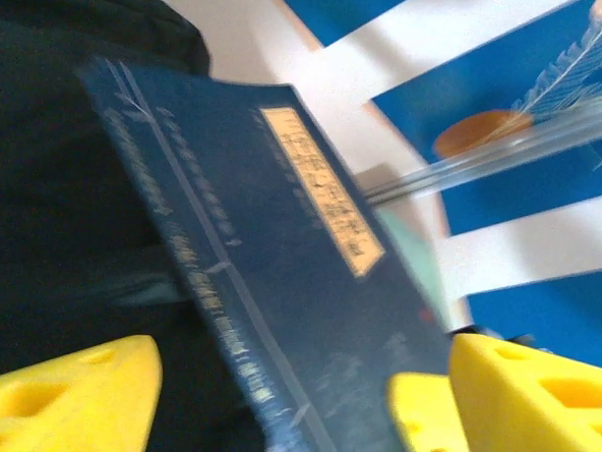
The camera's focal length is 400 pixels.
right shift needed to reach the black bag at column 74, row 274? Answer yes or no.
=> No
How far ahead of the fingertips is the blue book at column 302, row 286, measured along the gripper's pointing direction? Roughly is fine.
=> About 0.06 meters
Looking down the gripper's axis, how far ahead of the tips is the black bag at column 74, row 274? Roughly is fine.
=> About 0.11 meters
